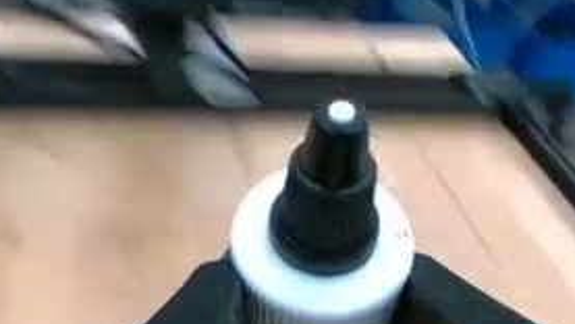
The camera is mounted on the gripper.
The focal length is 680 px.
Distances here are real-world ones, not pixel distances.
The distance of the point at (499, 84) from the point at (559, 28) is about 94 inches.
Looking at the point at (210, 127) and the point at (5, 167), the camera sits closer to the point at (5, 167).
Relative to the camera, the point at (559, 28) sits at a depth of 114 inches.
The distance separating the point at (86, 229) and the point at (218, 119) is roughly 7 inches.
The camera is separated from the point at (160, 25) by 23 inches.
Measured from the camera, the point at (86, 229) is 19 inches away.
